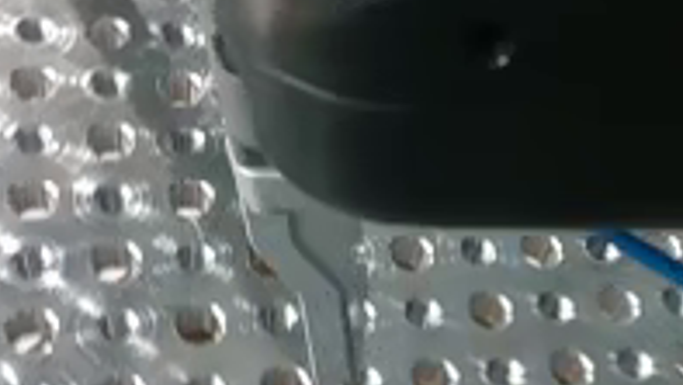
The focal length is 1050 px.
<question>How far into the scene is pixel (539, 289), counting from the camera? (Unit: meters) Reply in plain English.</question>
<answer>In camera coordinates, pixel (539, 289) has a depth of 0.213 metres.</answer>
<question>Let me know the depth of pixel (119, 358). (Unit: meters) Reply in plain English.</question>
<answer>The range from the camera to pixel (119, 358) is 0.192 metres.</answer>
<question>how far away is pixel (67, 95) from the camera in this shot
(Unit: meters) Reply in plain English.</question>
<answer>The range from the camera to pixel (67, 95) is 0.224 metres.</answer>
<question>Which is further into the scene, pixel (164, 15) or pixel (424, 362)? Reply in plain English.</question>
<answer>Checking pixel (164, 15) against pixel (424, 362), the farther from the camera turns out to be pixel (164, 15).</answer>
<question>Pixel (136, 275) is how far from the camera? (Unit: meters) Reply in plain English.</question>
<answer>Pixel (136, 275) lies at roughly 0.202 metres from the camera.</answer>
